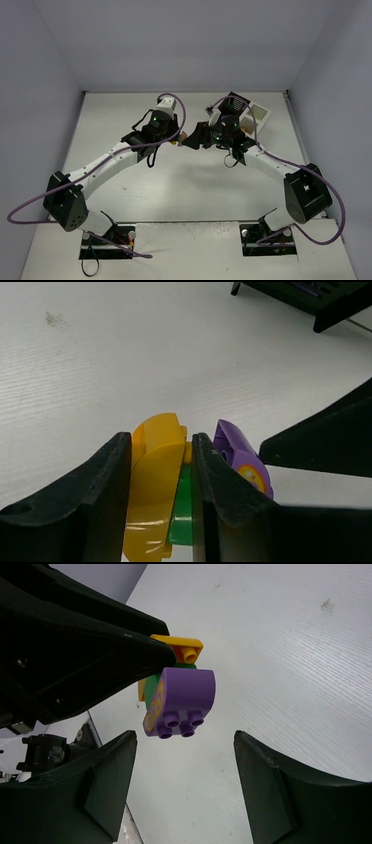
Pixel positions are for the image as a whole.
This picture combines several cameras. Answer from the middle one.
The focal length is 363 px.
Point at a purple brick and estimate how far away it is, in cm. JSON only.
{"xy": [242, 459], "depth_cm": 14.3}
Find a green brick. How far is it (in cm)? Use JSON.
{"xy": [182, 506], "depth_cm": 14.9}
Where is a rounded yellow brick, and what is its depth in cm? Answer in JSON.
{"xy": [155, 487], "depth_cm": 14.4}
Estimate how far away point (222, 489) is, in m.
0.09
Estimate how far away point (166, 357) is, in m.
0.35
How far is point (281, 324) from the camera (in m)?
0.38
